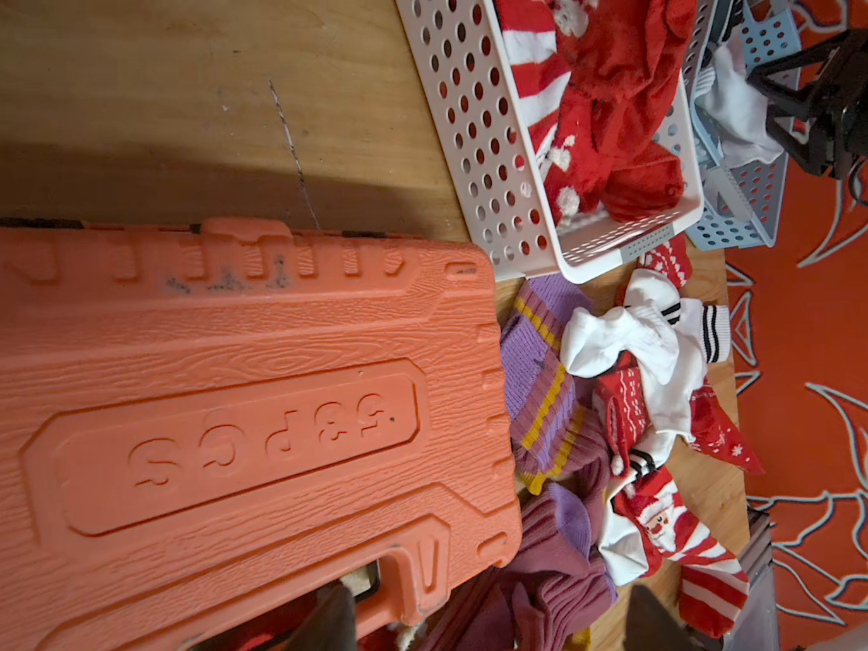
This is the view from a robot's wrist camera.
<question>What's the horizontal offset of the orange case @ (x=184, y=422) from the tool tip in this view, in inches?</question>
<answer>Probably 4.5 inches to the left.</answer>
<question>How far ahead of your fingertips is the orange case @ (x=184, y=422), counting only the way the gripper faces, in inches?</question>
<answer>Around 2.8 inches to go.</answer>
